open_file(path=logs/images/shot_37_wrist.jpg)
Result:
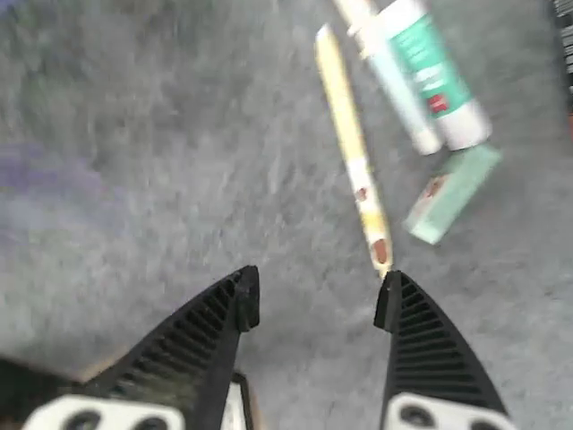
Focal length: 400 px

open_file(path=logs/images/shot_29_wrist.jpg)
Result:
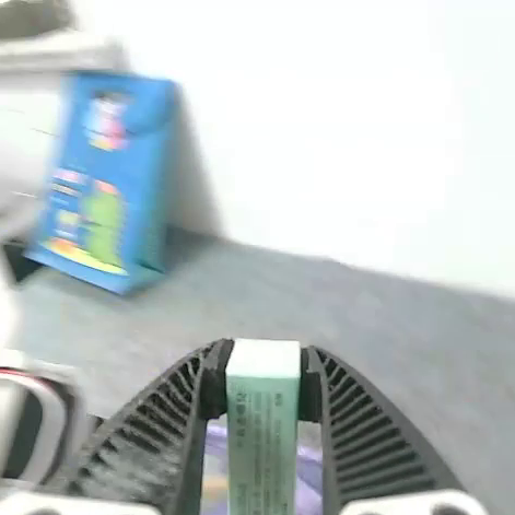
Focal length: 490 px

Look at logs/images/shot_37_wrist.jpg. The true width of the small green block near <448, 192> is 0.9 in.
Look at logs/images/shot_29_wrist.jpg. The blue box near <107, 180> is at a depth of 25.8 in.
